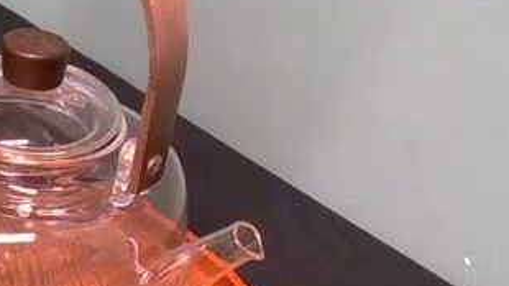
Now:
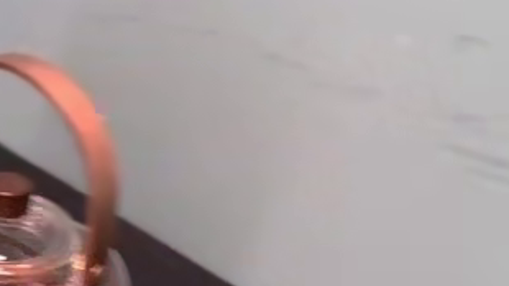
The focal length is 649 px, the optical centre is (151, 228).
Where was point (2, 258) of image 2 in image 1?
[26, 144]
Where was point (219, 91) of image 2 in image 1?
out of view
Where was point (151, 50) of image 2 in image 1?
out of view
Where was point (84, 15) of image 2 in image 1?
out of view
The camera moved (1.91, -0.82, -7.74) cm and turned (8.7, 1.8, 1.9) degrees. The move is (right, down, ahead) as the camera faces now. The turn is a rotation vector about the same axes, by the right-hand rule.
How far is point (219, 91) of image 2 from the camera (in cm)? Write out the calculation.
Same point in image 1: out of view, so can't triangulate
Depth by eye ≈ 49.0 cm
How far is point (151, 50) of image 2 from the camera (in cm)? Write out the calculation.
Same point in image 1: out of view, so can't triangulate
Depth by eye ≈ 52.5 cm
